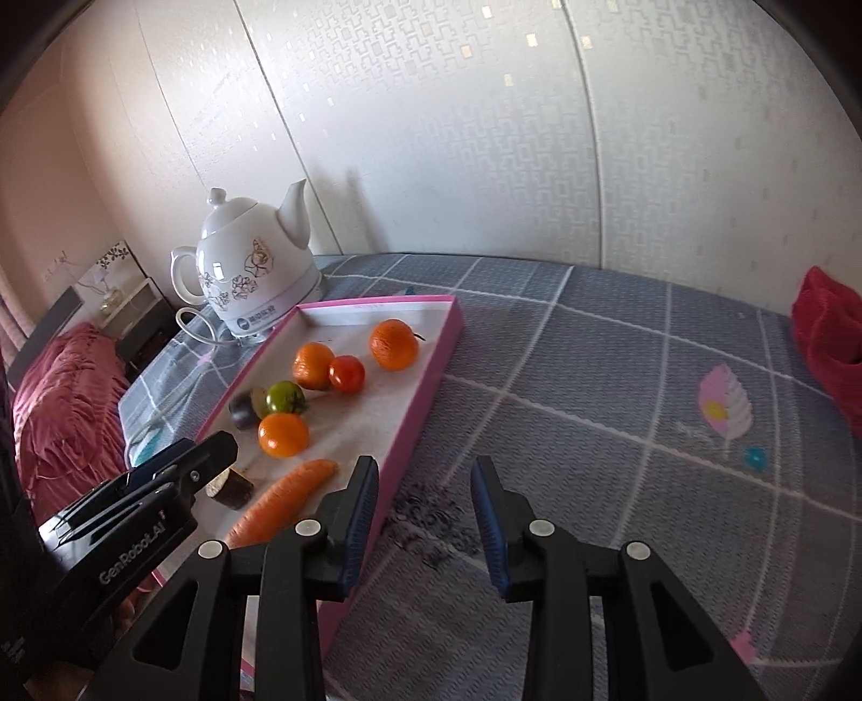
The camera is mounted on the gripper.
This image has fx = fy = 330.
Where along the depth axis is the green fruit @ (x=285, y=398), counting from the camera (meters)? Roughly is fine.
0.24 meters
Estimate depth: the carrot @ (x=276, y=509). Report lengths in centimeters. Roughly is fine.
18 centimeters
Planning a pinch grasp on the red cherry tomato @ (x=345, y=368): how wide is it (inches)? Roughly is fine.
1 inch
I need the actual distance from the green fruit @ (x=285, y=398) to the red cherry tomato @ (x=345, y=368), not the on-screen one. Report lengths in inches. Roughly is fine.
2 inches
